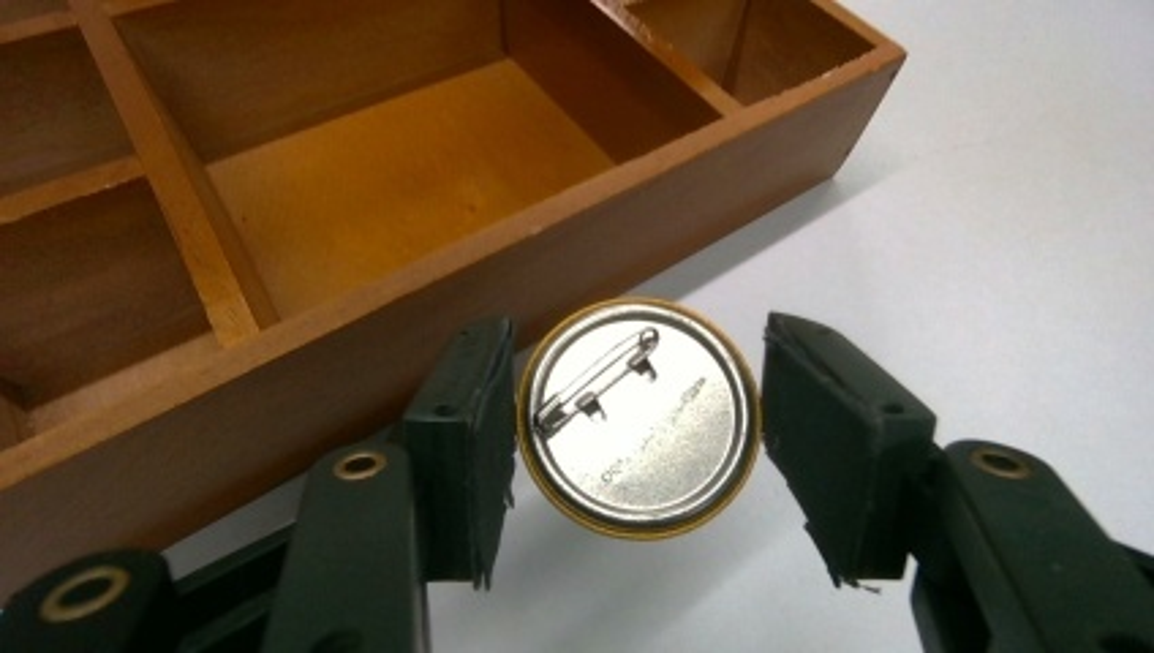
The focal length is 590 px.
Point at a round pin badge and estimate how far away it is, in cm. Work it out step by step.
Position in the image: (638, 417)
Endpoints: (638, 300), (638, 537)
Apparent size = 537 - 300 = 237 px
True size ≈ 3.7 cm
Distance = focal length × true size / apparent size = 590 × 3.7 / 237 = 9.2 cm
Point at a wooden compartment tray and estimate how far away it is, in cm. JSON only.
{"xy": [314, 178], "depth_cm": 19.8}
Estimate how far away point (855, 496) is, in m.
0.072
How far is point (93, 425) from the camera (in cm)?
10.0
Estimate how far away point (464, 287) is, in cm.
12.9
